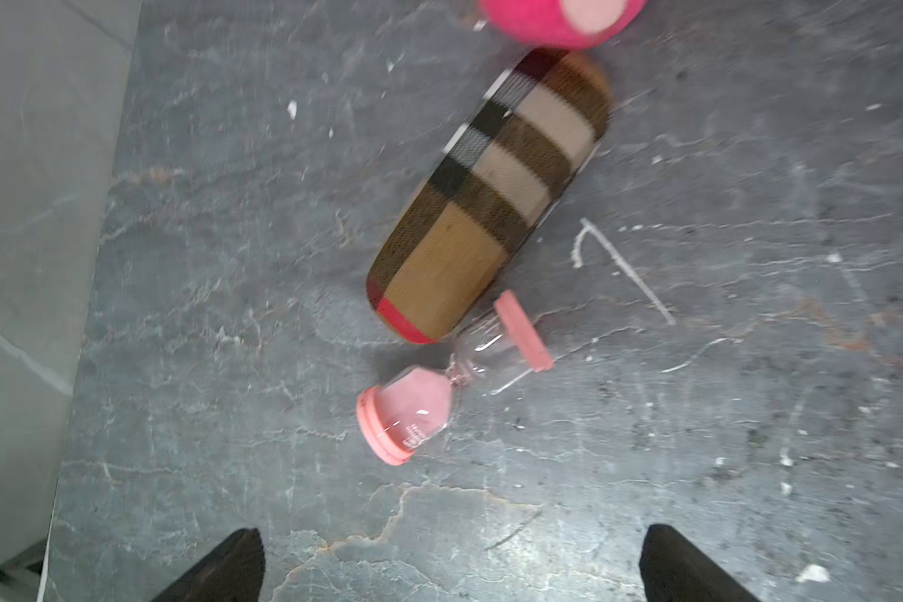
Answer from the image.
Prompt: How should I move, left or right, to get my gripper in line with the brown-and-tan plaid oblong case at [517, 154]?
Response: right

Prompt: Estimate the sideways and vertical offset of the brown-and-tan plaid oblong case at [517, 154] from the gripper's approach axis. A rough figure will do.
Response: 0.03 meters right and 0.08 meters up

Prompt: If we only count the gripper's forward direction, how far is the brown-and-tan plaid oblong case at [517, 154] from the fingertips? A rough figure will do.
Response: about 0.14 meters

